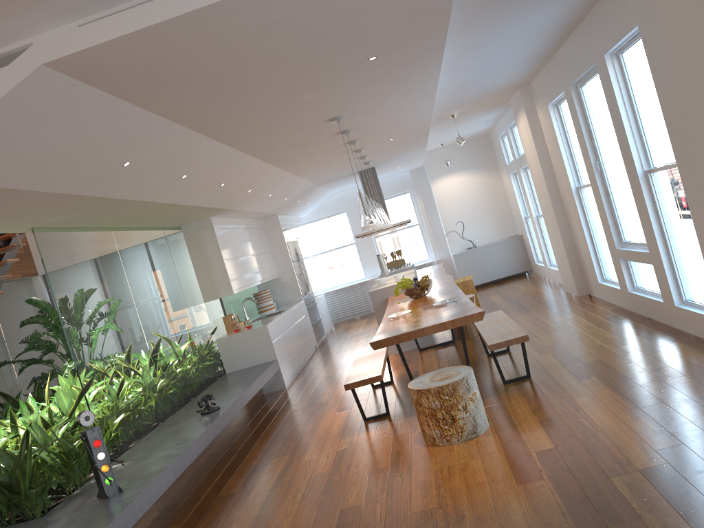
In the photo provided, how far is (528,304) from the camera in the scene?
8202mm

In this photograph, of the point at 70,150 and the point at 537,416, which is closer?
the point at 70,150

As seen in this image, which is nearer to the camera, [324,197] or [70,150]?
[70,150]

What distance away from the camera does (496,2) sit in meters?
4.02

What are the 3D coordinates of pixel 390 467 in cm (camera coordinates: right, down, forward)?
(25, 132, 395)

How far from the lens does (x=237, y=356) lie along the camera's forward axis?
24.6 ft

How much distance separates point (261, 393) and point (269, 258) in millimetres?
2845

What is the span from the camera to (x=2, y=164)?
9.85 ft

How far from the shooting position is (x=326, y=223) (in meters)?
12.6

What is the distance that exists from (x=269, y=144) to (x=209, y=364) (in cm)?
295

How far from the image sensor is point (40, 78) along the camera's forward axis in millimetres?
2580

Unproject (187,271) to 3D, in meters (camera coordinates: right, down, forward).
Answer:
(-1.97, 0.09, 7.29)

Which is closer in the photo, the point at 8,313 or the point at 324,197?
the point at 8,313

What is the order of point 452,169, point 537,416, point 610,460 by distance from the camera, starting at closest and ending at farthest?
point 610,460
point 537,416
point 452,169

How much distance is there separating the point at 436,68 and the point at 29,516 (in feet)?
13.6

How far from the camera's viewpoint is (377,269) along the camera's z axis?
12379mm

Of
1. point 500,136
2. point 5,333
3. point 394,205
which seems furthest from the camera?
point 394,205

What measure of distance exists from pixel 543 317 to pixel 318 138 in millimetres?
3345

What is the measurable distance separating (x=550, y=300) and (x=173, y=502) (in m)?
5.39

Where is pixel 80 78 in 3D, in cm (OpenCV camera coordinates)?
(-123, -84, 275)

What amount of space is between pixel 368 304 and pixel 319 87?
8496 mm

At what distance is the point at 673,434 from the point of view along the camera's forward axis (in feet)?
10.6

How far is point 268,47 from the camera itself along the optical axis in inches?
121
